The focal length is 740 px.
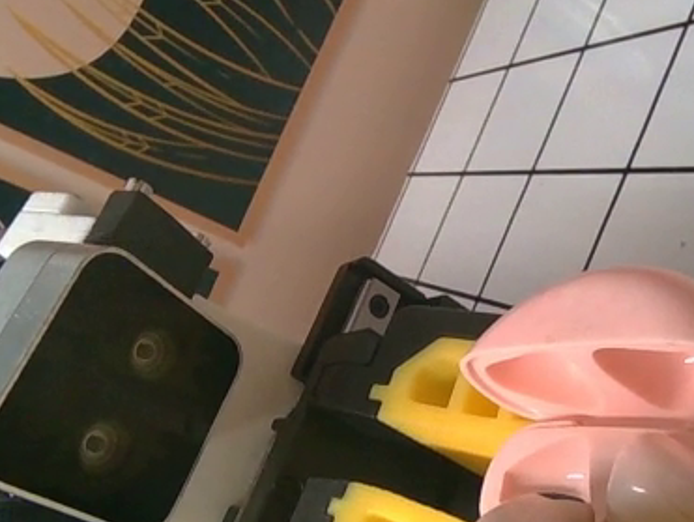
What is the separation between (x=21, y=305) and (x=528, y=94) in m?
0.516

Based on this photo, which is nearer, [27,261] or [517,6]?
[27,261]

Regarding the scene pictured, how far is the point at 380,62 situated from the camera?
2.569 feet

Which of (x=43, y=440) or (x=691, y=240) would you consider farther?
(x=691, y=240)

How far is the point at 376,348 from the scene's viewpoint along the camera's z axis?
0.156 m

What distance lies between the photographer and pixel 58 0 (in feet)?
2.235

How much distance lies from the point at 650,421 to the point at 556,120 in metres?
0.466

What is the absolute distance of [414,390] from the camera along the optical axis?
0.453 feet

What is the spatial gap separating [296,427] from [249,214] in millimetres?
604

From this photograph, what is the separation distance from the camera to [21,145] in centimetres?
67.9

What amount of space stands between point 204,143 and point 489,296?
34.6cm

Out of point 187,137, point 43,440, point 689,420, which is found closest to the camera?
point 689,420

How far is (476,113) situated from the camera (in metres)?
0.650

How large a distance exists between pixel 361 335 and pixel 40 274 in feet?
0.211

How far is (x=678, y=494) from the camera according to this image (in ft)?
0.289

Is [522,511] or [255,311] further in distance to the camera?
[255,311]

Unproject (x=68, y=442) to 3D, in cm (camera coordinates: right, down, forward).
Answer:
(-4.6, 3.0, 12.6)

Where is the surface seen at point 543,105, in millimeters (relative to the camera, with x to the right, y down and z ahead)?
(149, -117, 557)

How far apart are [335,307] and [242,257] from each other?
58.4 centimetres

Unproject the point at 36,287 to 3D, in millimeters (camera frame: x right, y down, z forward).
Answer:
(-51, 5, 128)

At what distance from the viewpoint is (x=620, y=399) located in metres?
0.098

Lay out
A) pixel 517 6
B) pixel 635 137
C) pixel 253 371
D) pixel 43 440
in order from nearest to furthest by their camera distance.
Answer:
pixel 43 440 < pixel 253 371 < pixel 635 137 < pixel 517 6

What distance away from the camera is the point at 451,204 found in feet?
2.034
